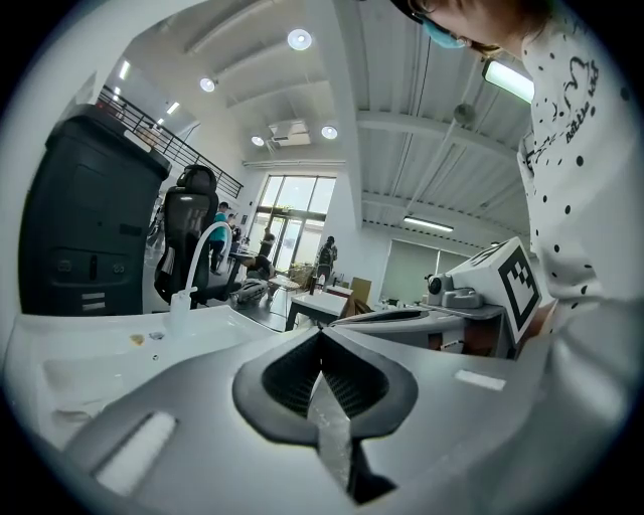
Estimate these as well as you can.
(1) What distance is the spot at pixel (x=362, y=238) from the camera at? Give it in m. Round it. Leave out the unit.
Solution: 4.8
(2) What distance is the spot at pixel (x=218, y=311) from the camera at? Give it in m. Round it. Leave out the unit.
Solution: 0.5
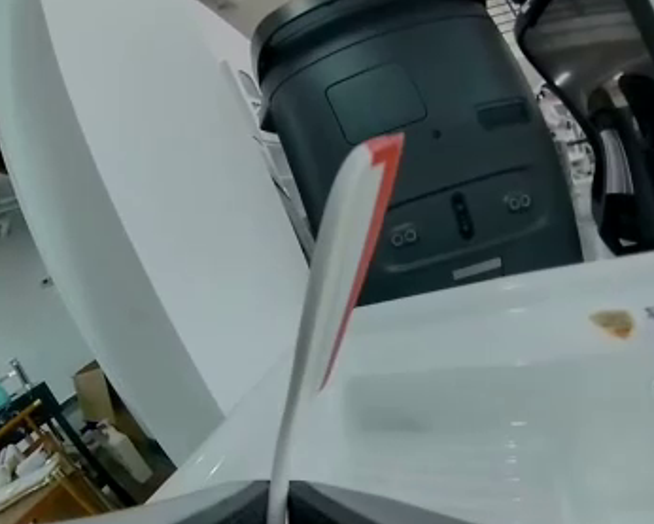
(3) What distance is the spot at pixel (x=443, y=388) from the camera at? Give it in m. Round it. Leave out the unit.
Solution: 0.2
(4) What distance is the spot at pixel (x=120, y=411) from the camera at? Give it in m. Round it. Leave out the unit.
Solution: 0.8
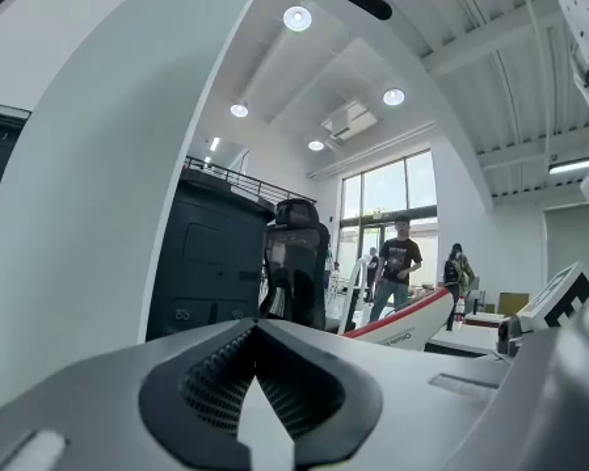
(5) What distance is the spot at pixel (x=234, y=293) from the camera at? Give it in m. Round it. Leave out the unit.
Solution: 0.7
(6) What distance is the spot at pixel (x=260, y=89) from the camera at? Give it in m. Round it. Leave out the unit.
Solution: 5.0
